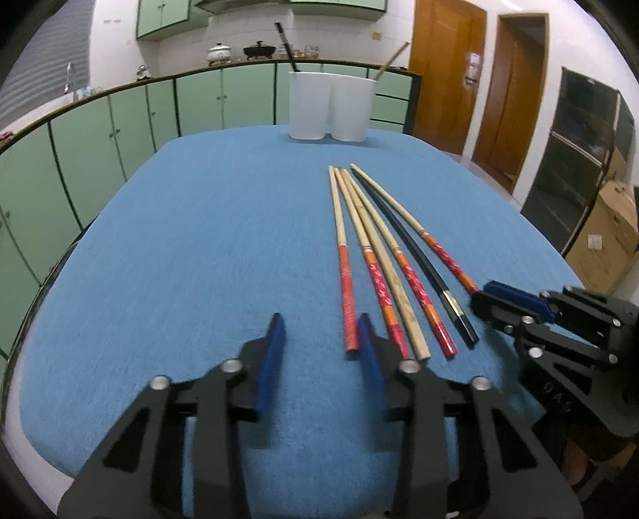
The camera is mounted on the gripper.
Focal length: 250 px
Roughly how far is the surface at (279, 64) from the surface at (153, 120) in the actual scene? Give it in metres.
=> Around 1.102 m.
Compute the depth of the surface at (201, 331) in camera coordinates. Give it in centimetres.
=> Around 11.9 cm.
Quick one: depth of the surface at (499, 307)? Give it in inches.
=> Around 4.8 in.
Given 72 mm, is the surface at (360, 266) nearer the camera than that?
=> No.
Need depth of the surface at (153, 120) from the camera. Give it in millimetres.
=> Around 1357 mm.
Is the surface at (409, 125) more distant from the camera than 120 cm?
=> Yes.
